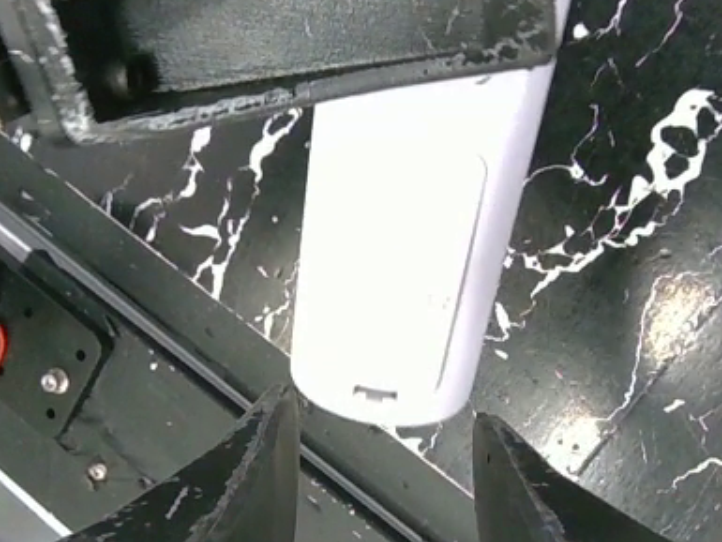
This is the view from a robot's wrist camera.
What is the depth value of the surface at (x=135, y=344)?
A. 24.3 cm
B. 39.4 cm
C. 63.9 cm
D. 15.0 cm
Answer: B
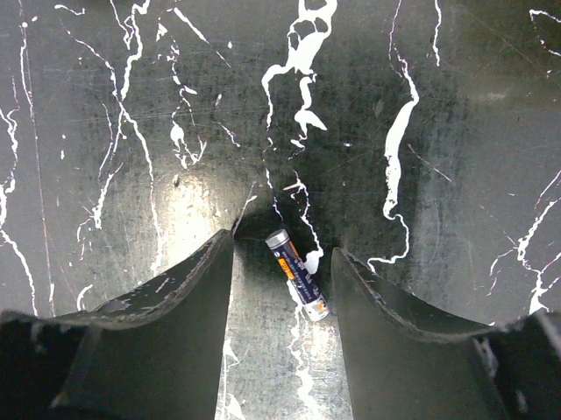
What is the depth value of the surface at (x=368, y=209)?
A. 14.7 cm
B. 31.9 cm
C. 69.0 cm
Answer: A
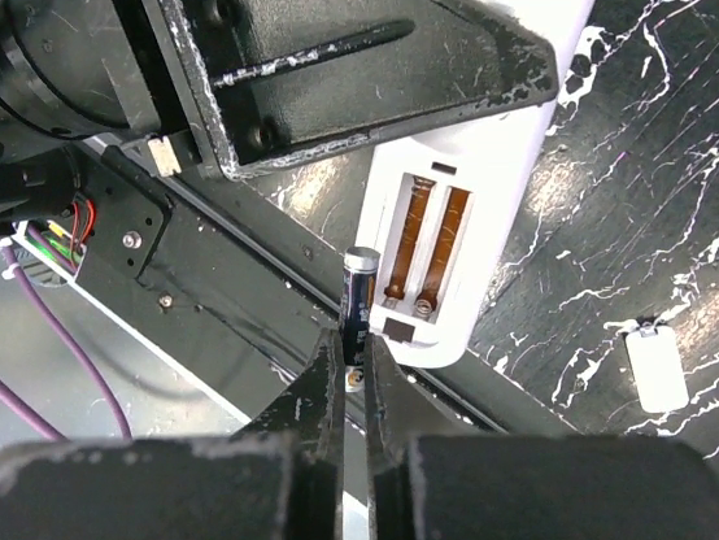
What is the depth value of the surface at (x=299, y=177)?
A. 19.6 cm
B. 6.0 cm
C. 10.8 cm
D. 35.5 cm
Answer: D
